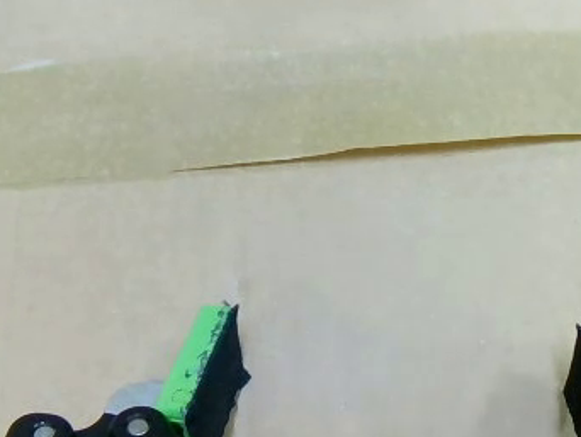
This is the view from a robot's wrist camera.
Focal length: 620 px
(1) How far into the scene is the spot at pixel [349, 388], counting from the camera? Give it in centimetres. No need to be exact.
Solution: about 15 cm
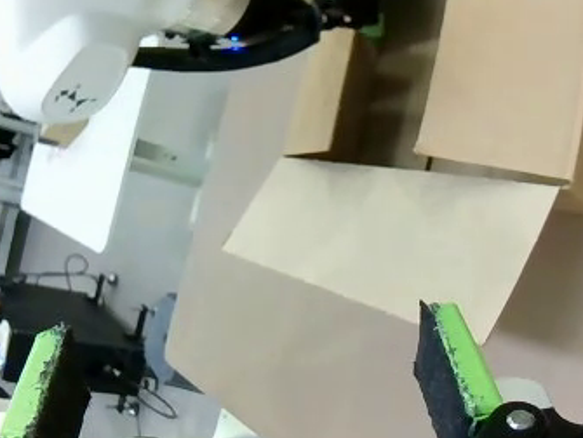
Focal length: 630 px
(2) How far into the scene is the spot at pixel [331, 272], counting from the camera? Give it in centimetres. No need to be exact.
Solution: about 56 cm
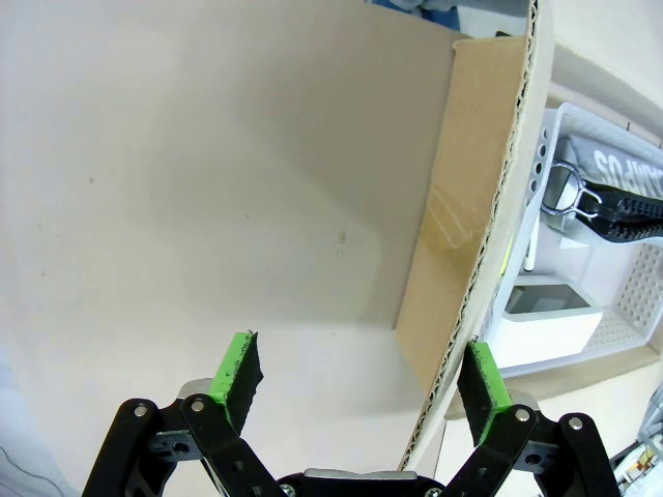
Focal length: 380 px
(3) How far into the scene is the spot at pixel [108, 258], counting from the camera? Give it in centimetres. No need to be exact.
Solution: about 25 cm
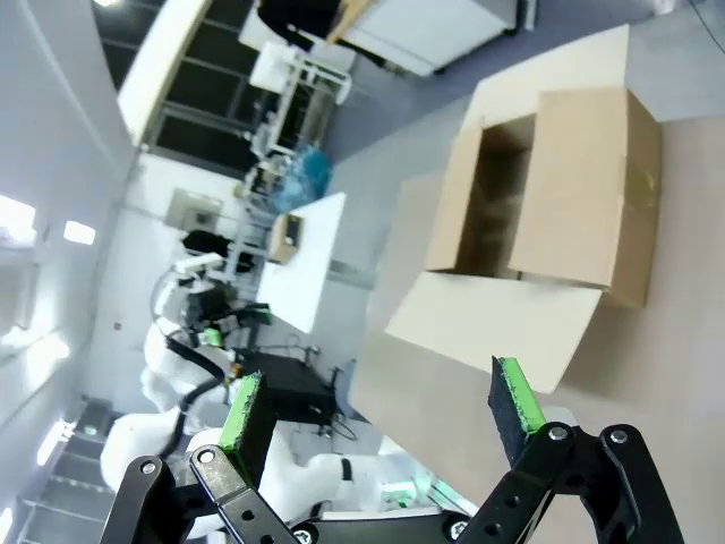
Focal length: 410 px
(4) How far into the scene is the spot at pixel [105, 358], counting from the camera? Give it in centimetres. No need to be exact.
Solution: about 450 cm
